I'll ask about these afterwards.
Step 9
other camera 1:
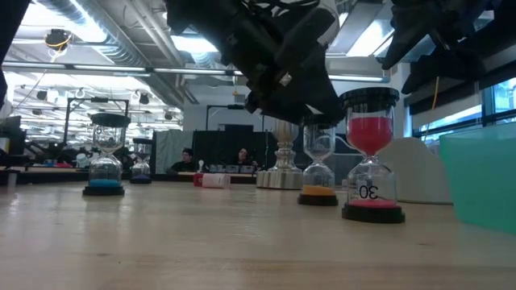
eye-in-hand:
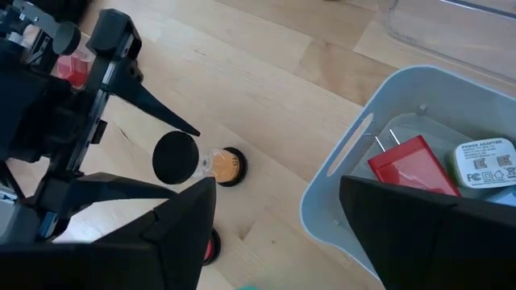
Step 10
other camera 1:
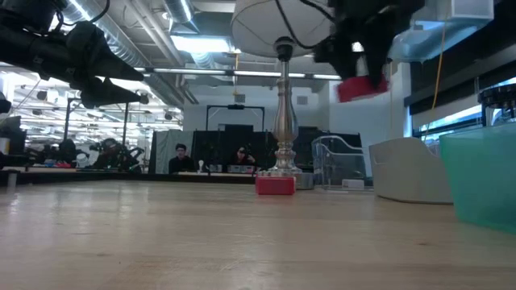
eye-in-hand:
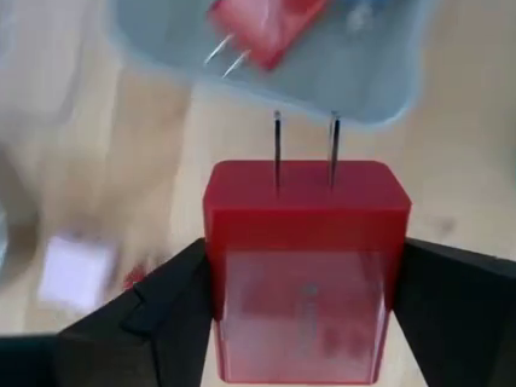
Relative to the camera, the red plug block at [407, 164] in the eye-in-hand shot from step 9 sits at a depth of 20.5 cm.
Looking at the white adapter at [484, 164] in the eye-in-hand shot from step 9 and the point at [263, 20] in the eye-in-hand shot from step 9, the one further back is the point at [263, 20] in the eye-in-hand shot from step 9.
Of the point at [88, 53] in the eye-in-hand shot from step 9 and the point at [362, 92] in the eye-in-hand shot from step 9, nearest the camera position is the point at [362, 92] in the eye-in-hand shot from step 9.
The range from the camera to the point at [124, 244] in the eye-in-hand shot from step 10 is 27.8 cm.
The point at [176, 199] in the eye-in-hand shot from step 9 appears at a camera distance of 8.1 cm.
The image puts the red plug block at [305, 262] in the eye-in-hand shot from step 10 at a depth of 8.8 cm.
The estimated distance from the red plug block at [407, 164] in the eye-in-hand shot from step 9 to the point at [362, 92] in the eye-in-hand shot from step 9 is 8.9 cm.
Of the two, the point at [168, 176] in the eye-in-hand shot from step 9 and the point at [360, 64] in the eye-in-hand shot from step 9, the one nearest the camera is the point at [168, 176] in the eye-in-hand shot from step 9.
